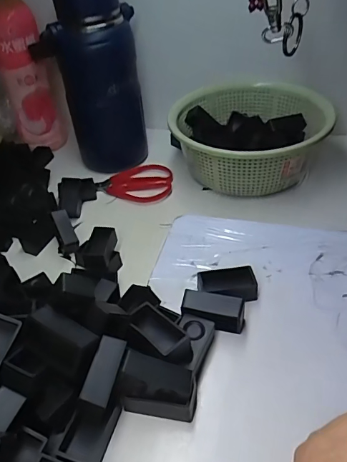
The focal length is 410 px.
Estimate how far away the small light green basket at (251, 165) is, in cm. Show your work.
Edge pixels: (168, 126), (334, 126)
Real size: about 19.4 cm
Apparent size = 334 - 168 = 166 px
Distance = focal length * real size / apparent size = 410 * 19.4 / 166 = 47.9 cm
